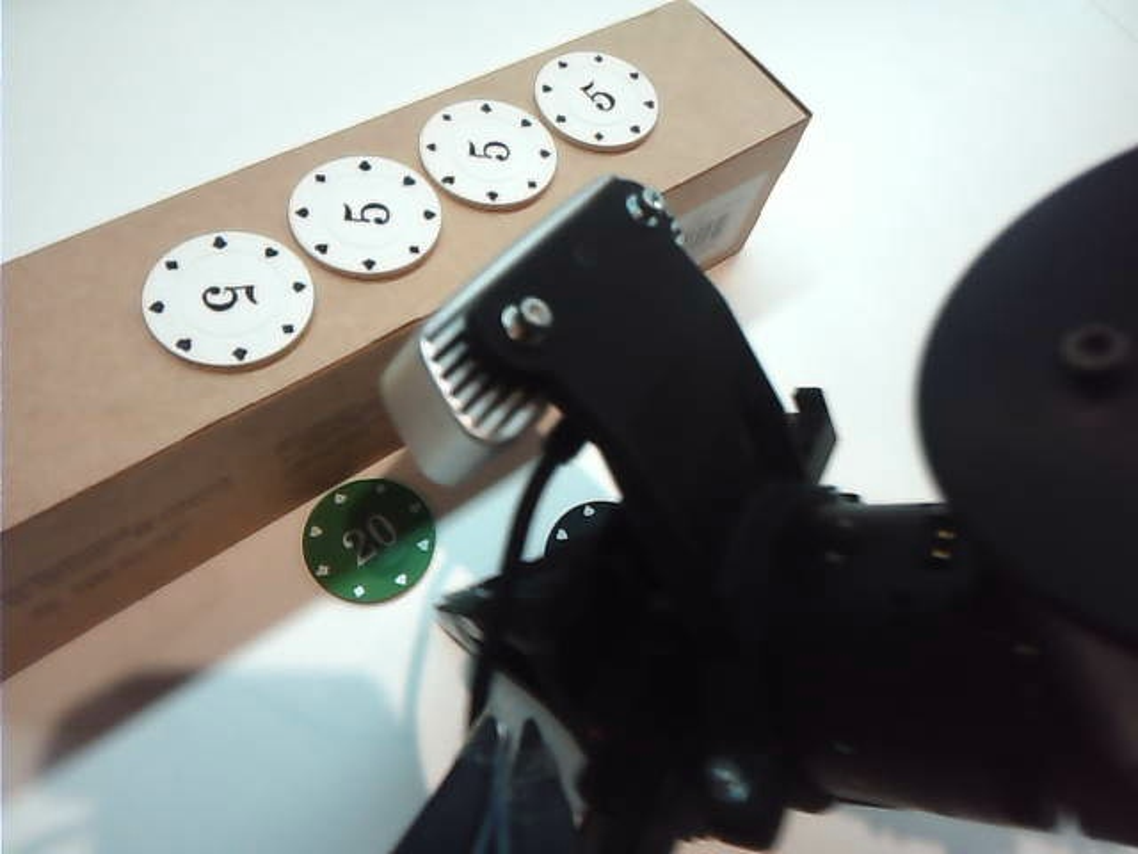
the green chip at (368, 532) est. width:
3.8 centimetres.
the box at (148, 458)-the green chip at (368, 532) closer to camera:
The box.
